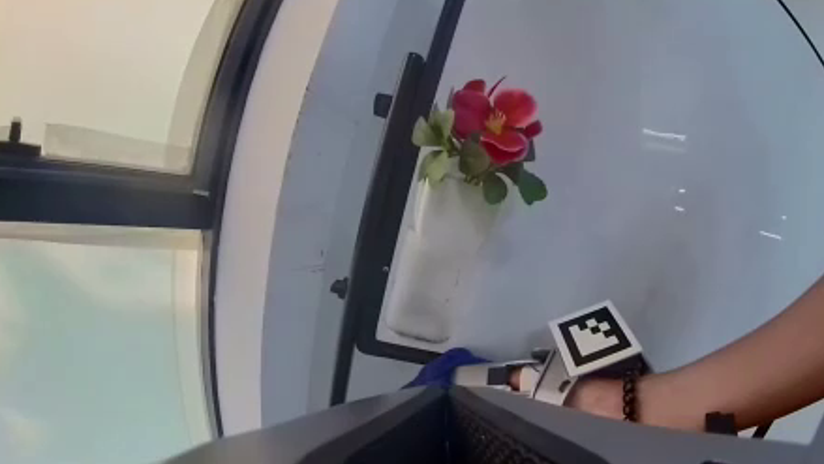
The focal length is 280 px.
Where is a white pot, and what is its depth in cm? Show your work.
Location: (453, 220)
Endpoints: (402, 244), (471, 272)
Size in the image = √((471 − 402)² + (272 − 244)²) = 74 px
Physical size ≈ 6.5 cm
Depth = focal length × physical size ÷ size in the image = 280 × 6.5 ÷ 74 = 24.6 cm
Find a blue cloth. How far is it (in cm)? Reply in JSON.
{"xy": [438, 374], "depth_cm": 31.9}
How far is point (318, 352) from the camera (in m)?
0.490
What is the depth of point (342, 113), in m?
0.396
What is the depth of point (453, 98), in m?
0.185
